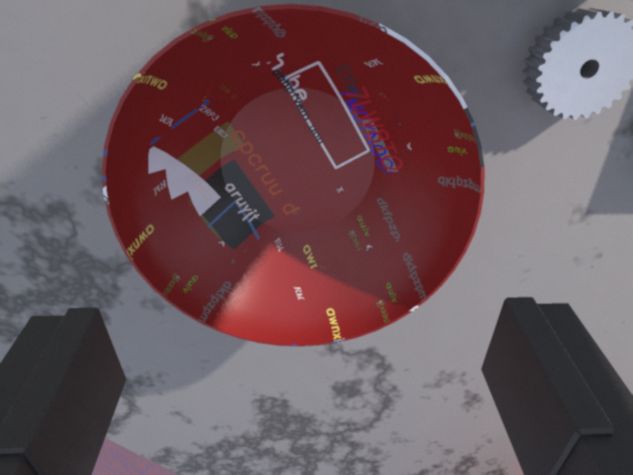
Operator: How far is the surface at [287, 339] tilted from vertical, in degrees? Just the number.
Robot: 16
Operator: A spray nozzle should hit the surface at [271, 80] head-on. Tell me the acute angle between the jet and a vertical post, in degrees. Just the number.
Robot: 42
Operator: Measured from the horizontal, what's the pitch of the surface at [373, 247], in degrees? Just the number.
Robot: 47
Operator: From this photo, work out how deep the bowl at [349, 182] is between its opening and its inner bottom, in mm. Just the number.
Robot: 41
